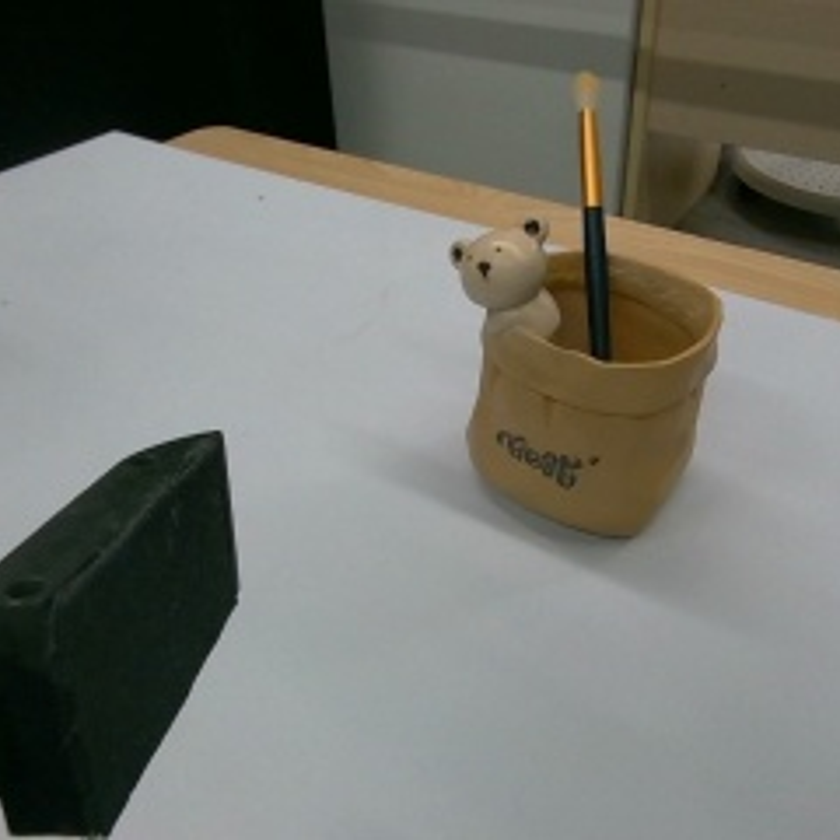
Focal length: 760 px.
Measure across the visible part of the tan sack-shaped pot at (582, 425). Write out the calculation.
True size ~ 9.5 cm
Edge pixels: (555, 519), (622, 262)
Apparent size = sqrt((622 - 555)**2 + (519 - 262)**2) = 266 px
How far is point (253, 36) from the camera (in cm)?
140.6
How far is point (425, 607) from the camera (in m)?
0.25
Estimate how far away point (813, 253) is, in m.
1.72
